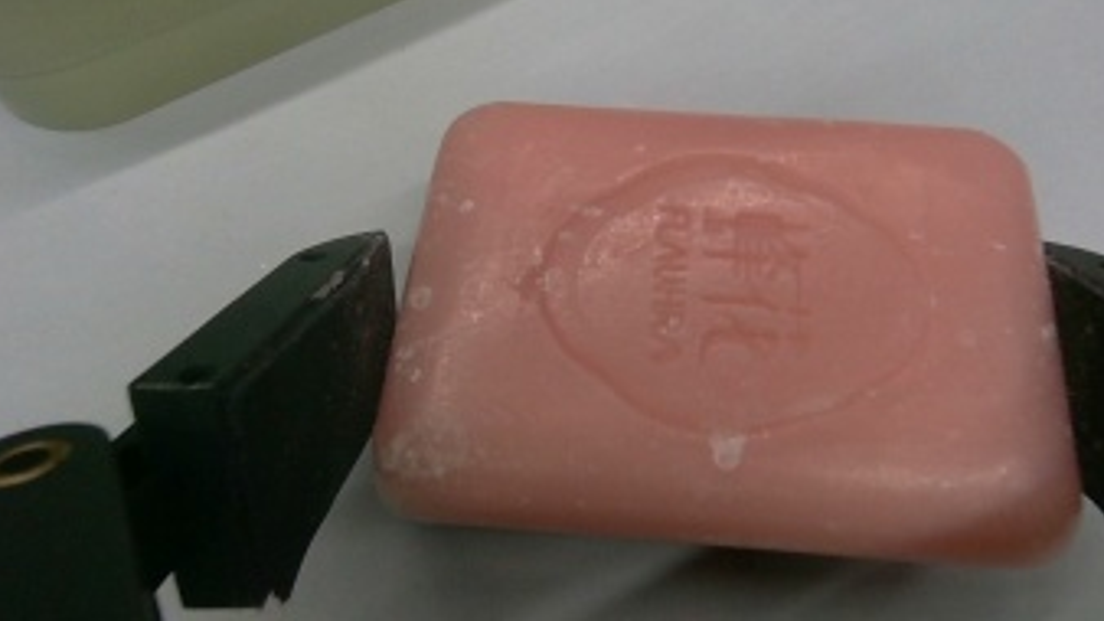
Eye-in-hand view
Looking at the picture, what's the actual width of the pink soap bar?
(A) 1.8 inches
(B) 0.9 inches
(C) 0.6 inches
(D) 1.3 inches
A
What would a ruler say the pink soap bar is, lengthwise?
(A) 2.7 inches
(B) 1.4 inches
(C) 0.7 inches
A
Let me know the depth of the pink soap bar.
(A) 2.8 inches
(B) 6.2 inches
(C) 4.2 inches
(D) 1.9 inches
A
